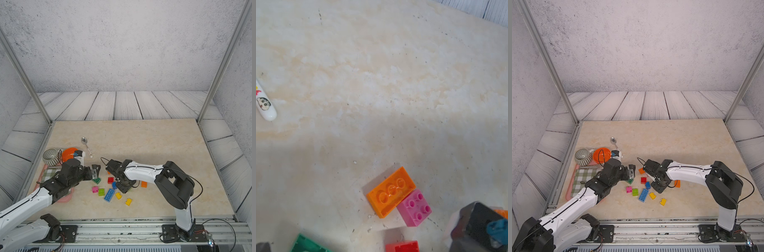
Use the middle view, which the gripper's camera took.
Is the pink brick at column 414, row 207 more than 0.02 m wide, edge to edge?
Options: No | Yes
Yes
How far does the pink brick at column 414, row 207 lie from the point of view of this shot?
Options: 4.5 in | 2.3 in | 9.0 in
9.0 in
